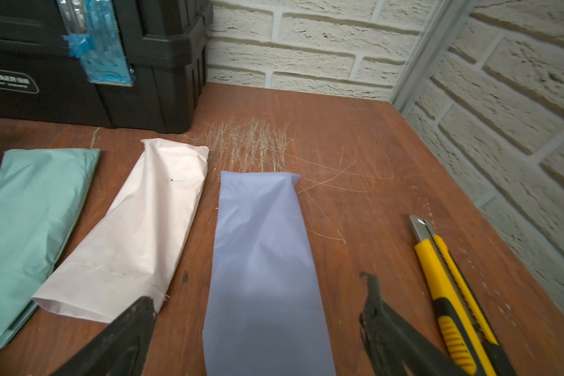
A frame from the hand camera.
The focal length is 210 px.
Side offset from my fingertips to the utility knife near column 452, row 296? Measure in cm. Right 15.8 cm.
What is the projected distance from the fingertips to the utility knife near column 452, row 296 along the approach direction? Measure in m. 0.059 m.
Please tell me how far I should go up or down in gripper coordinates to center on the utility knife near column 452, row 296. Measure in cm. Down 6.6 cm.
